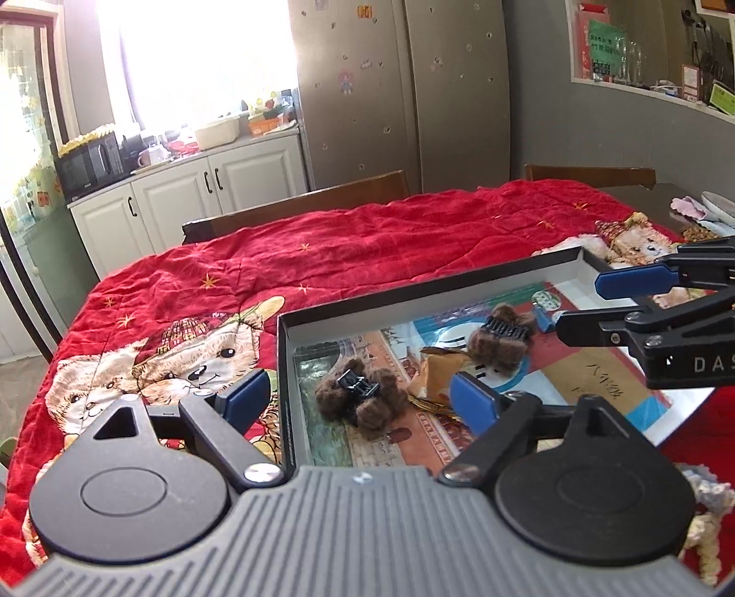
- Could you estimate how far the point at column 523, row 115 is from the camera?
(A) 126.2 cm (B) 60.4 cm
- (A)
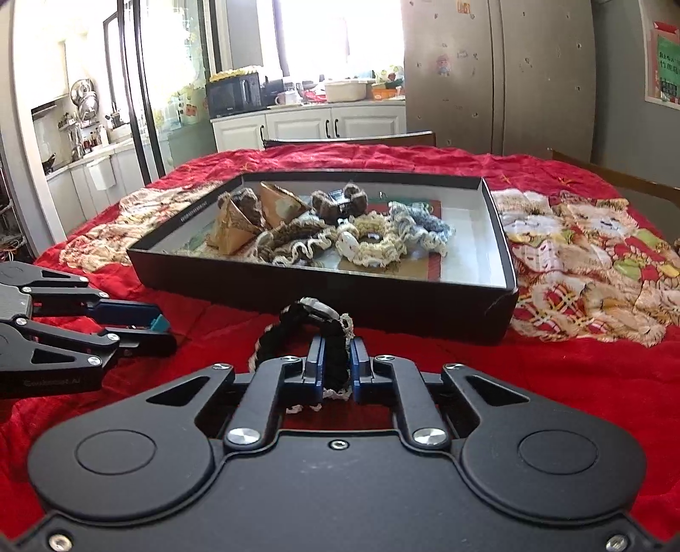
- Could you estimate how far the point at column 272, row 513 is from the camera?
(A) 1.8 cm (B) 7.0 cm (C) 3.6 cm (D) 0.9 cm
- (C)
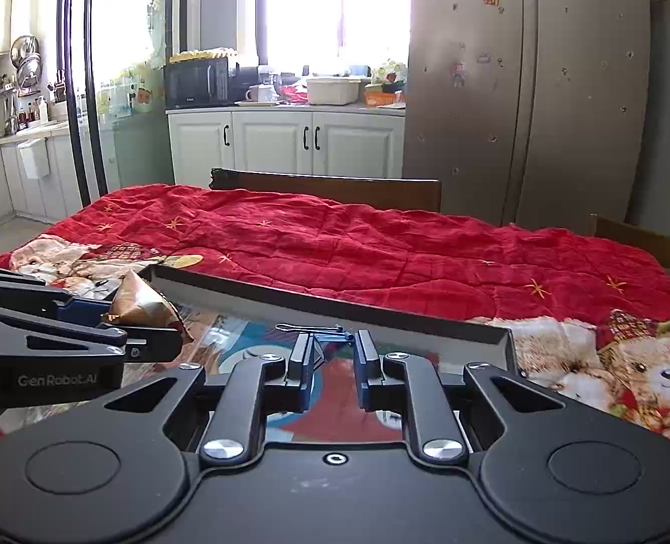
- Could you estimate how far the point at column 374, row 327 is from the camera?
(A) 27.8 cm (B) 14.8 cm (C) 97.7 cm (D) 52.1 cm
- (A)
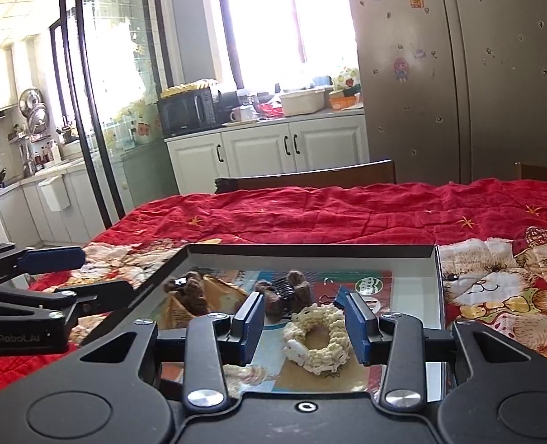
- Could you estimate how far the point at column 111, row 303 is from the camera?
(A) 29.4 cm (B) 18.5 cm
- (B)
